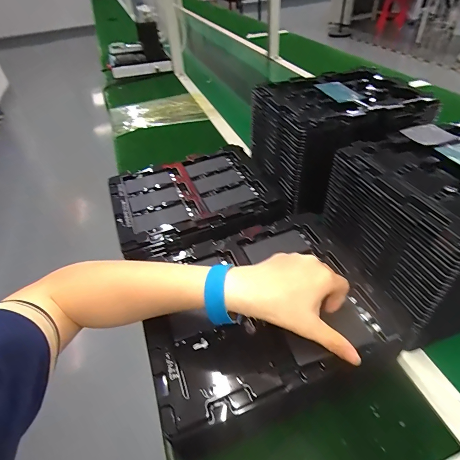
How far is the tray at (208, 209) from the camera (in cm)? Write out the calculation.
Opposite edges: (118, 241), (283, 196)
Actual size ≈ 30.5 cm
Apparent size = √((283 - 118)² + (241 - 196)²) = 171 px
Focal length ≈ 310 px
Distance = focal length · actual size / apparent size = 310 · 30.5 / 171 = 55.3 cm
